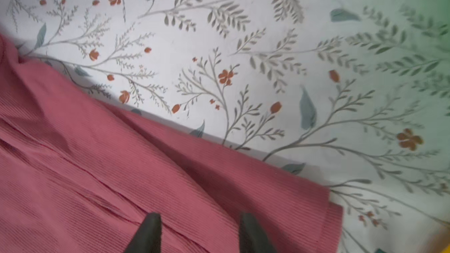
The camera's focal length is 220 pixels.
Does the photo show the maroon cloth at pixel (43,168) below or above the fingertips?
above
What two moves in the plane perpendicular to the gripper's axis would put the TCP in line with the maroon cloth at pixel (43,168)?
left 14.5 centimeters / down 5.6 centimeters
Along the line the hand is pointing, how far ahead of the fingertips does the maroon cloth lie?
9.4 centimeters
